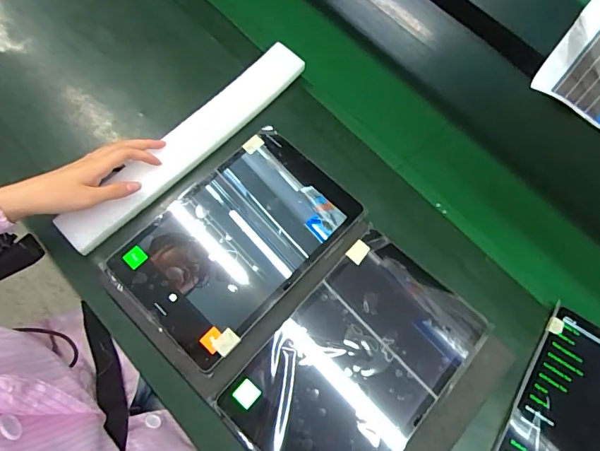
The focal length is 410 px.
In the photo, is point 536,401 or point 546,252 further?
point 546,252

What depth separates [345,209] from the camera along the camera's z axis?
0.502 m

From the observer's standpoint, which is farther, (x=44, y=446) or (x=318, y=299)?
(x=318, y=299)

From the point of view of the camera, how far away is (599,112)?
282 mm

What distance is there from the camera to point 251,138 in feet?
1.706

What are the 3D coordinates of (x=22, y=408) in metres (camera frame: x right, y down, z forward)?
(-0.183, 0.121, 0.274)

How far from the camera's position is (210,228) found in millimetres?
479

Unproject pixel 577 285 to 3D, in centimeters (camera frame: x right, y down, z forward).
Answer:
(34.8, 7.5, 51.9)

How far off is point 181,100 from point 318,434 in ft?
1.452

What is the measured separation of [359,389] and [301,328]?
0.282 feet

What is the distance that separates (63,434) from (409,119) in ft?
1.784

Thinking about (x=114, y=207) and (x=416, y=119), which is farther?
(x=416, y=119)

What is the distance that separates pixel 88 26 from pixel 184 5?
139 mm

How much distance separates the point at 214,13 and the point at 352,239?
401 millimetres

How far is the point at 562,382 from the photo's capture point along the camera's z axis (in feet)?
1.562

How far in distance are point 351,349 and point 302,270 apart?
0.101 meters

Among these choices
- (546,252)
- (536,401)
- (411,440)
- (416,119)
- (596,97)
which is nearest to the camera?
(596,97)

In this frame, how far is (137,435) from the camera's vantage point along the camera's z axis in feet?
1.589

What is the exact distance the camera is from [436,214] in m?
0.544

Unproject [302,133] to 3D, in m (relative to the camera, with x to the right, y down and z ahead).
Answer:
(0.003, -0.124, 0.563)

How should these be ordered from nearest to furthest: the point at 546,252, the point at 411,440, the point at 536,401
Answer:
the point at 411,440, the point at 536,401, the point at 546,252

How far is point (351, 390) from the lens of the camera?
42.7cm

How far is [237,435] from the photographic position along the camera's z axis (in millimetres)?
420
